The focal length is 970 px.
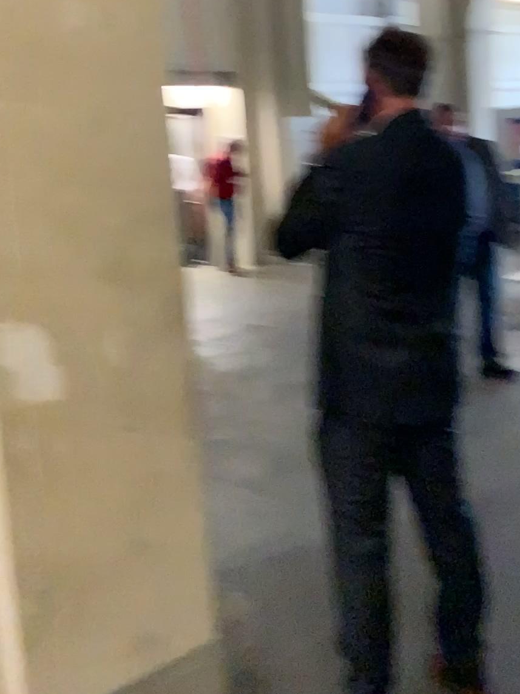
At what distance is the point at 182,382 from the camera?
2571mm

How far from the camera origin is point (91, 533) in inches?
94.6

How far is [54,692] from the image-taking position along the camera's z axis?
2.38 meters

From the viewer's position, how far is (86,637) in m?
2.42

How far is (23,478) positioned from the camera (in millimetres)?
2262

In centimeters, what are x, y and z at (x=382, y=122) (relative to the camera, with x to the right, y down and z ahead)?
(29, -53, 224)

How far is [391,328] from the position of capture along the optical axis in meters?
2.30

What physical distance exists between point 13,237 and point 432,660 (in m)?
1.67

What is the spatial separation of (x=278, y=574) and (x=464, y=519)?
3.69 feet

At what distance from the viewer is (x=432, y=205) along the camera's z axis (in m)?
2.27

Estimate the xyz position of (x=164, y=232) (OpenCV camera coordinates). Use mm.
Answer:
(-243, -290, 2452)

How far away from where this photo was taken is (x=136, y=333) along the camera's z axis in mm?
2438

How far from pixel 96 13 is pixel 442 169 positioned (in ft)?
2.97

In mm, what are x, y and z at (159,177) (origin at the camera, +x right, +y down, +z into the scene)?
(-253, -424, 2419)

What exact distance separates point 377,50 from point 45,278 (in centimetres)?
94

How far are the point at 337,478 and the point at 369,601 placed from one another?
0.31 meters

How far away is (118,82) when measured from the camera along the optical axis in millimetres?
2310
